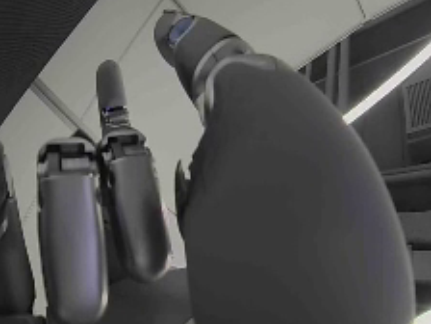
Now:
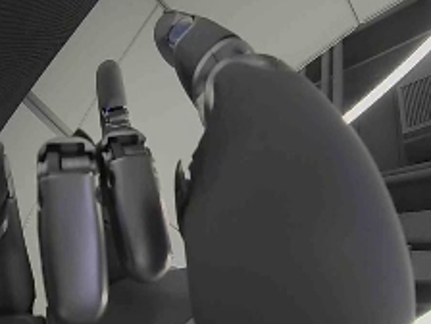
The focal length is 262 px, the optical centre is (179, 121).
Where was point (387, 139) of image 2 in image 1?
[391, 139]
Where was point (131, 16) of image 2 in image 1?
[138, 6]
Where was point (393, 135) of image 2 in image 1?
[397, 135]
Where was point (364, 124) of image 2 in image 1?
[369, 122]
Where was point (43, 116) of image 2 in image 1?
[51, 104]
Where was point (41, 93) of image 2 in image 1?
[49, 80]
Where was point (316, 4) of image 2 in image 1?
[323, 0]
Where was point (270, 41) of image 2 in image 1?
[276, 35]
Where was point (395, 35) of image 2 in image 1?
[401, 35]
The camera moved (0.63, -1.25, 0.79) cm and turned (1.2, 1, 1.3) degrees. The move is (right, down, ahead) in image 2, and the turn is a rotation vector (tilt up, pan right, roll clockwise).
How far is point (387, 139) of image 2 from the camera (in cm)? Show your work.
In image 1: (391, 139)
Lens distortion: too large to triangulate
Depth by eye ≈ 223.0 cm
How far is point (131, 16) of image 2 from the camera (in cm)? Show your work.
In image 1: (138, 6)
Lens distortion: too large to triangulate
Depth by eye ≈ 126.4 cm
